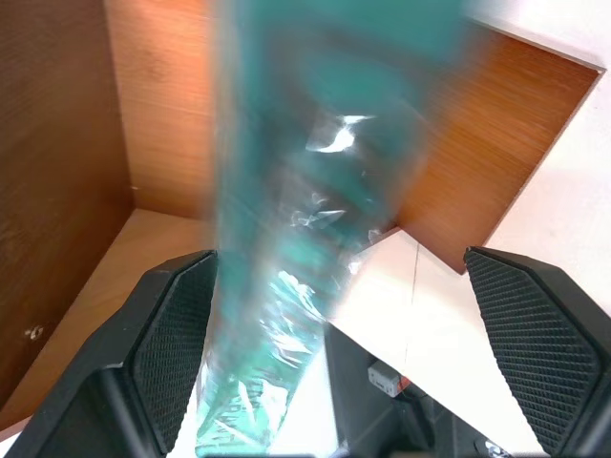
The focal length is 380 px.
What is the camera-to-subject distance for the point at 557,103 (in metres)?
0.196

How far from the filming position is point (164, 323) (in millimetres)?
70

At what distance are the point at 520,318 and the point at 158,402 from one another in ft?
0.247

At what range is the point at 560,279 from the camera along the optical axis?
0.075m

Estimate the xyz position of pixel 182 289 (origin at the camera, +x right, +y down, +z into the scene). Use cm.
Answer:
(-2.6, 1.2, 7.9)

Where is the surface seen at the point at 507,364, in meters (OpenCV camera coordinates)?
(0.047, 0.031, 0.086)

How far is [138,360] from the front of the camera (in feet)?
0.200

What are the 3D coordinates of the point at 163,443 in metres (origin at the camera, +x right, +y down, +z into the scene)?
(-0.027, 0.041, 0.071)

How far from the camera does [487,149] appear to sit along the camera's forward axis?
0.233 m

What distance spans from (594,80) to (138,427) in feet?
0.764

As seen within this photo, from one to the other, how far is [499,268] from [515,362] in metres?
0.021

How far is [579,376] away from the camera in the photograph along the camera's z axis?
63 millimetres

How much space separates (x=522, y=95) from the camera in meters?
0.204

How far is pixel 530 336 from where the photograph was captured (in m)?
0.077

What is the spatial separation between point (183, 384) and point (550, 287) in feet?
0.255

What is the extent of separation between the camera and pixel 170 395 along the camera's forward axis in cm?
7.3
